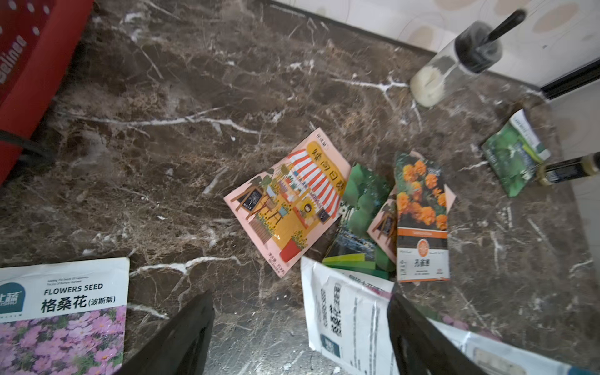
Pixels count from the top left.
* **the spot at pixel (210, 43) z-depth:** 292 mm
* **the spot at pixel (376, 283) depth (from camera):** 283 mm
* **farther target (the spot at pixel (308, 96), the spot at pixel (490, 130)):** the spot at pixel (490, 130)
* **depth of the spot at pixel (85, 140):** 227 mm
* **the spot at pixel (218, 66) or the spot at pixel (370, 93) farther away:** the spot at pixel (370, 93)
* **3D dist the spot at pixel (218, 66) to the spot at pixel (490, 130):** 529 mm
